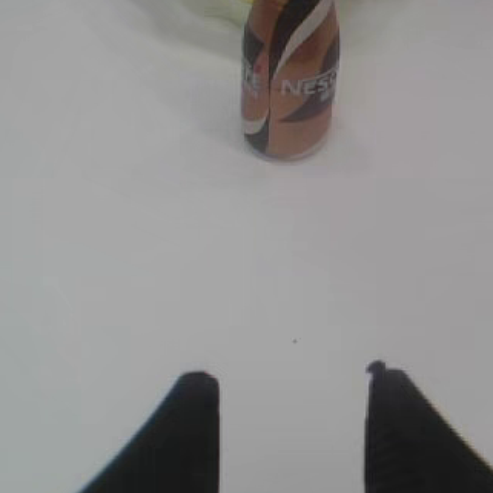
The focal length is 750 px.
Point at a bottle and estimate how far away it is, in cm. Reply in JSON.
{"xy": [294, 28], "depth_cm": 40.5}
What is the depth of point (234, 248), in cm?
43.5
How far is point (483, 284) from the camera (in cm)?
42.8
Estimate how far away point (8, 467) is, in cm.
35.2
